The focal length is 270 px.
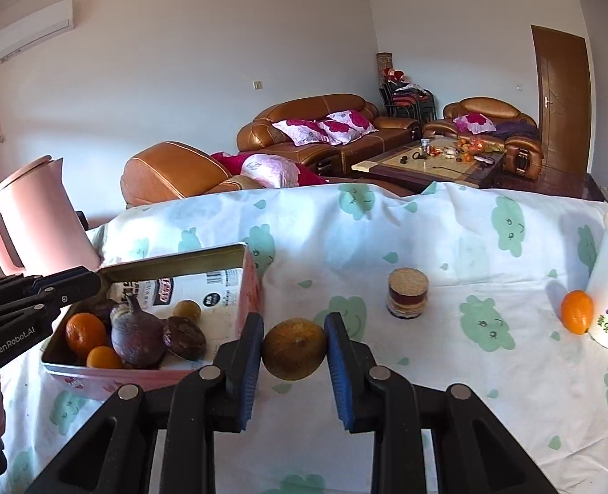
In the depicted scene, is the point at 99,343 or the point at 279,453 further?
the point at 99,343

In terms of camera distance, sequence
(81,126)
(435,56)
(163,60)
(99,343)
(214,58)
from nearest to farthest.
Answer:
(99,343)
(81,126)
(163,60)
(214,58)
(435,56)

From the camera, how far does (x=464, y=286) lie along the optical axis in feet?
0.753

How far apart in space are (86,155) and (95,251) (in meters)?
2.014

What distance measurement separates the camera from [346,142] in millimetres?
2441

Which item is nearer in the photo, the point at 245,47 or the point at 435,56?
the point at 245,47

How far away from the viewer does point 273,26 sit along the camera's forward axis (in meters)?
2.342

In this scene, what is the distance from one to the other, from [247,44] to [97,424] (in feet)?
10.270

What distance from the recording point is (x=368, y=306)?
0.760ft

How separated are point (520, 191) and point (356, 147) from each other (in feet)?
7.486

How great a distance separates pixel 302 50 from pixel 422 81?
1.997 meters

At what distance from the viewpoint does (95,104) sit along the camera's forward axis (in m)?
1.516

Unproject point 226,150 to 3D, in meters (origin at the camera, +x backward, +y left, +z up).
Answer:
(-2.522, 0.765, 0.967)

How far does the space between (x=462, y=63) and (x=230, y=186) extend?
12.959 feet

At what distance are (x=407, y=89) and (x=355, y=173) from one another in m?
2.686

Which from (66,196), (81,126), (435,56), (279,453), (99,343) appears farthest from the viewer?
(435,56)

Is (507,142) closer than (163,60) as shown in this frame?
No

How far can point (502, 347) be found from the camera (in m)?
0.162

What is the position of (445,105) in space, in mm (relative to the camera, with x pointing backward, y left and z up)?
(-3342, -2169, 2147)

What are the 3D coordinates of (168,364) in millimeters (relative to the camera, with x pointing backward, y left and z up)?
(-197, 114, -101)

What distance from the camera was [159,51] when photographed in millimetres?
1707

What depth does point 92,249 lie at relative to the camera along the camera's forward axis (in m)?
0.371

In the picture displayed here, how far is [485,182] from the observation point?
135.8 centimetres
